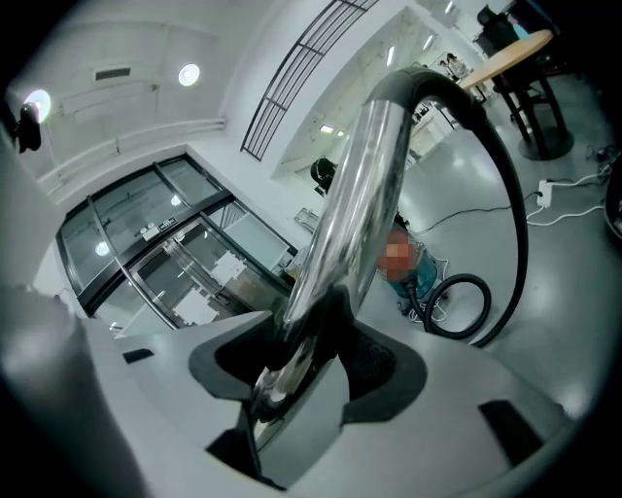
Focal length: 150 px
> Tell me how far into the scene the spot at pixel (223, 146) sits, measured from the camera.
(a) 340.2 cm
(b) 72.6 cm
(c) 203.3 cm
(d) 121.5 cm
a
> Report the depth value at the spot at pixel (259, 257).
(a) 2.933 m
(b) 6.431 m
a
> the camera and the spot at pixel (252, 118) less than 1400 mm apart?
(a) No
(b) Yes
a
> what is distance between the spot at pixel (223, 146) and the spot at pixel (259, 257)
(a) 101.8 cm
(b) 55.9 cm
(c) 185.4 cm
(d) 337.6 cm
d
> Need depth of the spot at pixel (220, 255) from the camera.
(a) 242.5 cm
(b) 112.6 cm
a
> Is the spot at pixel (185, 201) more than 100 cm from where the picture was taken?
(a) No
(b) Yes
b
